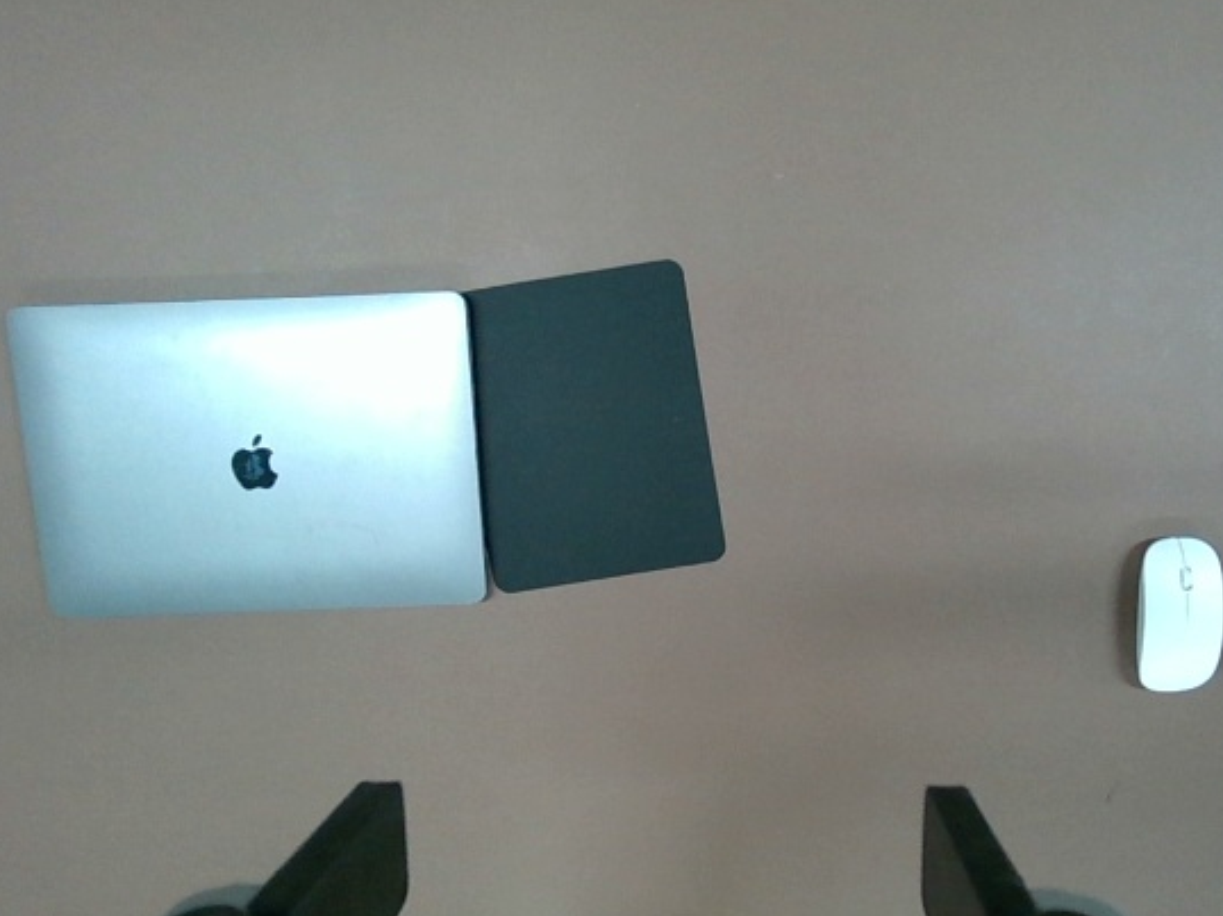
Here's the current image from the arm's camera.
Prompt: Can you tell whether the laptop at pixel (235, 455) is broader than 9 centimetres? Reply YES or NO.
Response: YES

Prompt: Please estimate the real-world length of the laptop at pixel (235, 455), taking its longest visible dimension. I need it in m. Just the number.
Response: 0.301

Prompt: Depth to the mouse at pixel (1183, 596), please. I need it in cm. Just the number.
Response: 61.0

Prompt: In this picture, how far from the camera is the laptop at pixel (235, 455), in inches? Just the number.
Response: 23.1

